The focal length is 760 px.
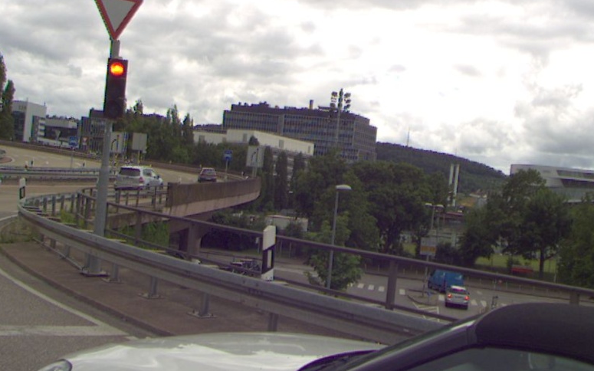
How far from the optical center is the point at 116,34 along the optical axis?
12.0 m

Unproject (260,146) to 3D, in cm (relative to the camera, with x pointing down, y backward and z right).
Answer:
(-354, -7337, -343)

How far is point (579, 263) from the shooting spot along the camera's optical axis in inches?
2381

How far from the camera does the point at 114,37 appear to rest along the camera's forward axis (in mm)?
12041

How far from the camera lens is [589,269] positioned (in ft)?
170

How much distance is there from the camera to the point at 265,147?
241 feet

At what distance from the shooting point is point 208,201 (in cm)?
4272

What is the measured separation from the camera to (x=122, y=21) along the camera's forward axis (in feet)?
39.7

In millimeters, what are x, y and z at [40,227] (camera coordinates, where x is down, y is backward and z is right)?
(766, -14236, -4794)

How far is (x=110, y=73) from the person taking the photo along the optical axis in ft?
38.4

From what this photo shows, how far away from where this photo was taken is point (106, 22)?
39.3 feet
